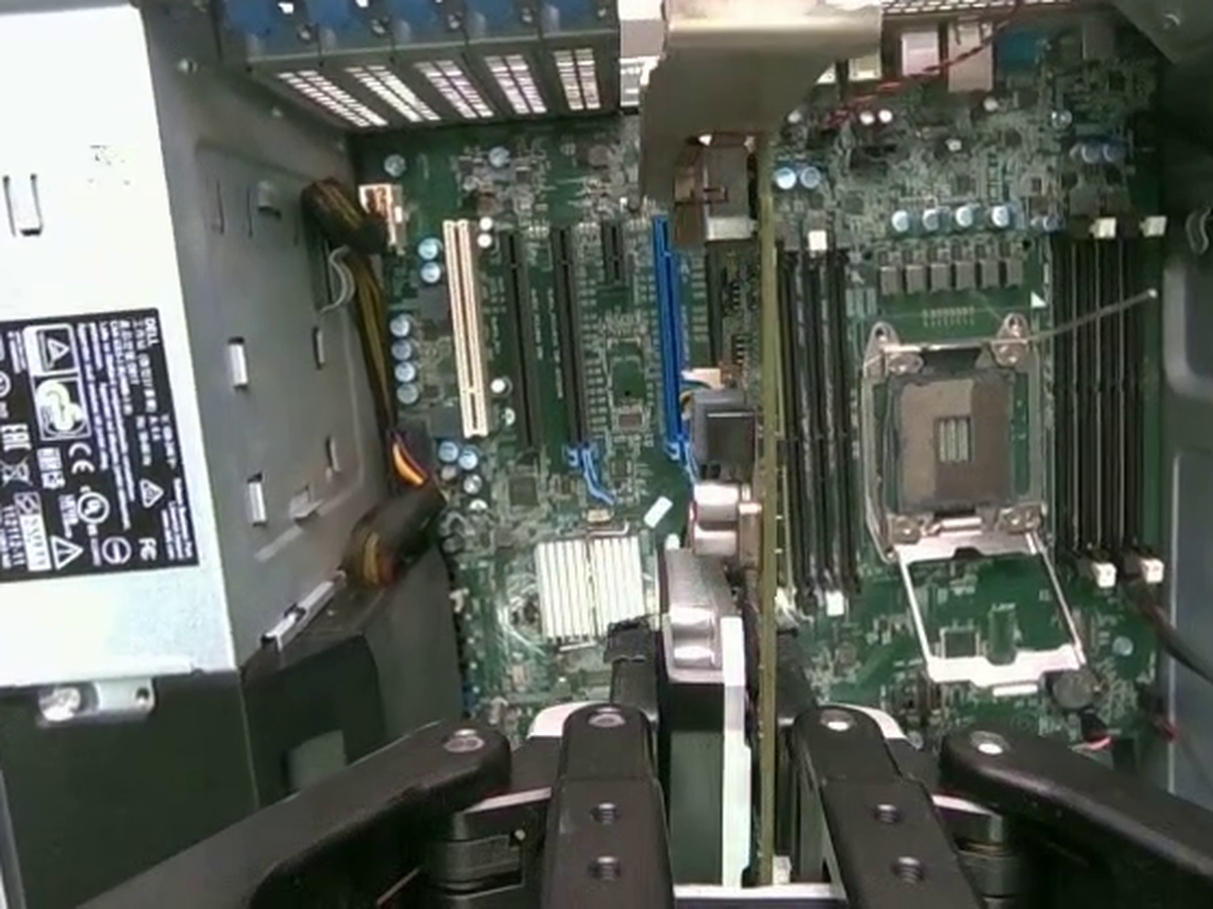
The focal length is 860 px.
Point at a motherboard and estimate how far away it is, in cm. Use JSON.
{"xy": [966, 367], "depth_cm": 35.5}
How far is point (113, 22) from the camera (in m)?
0.195
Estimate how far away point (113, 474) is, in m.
0.208
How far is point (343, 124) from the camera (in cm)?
31.8
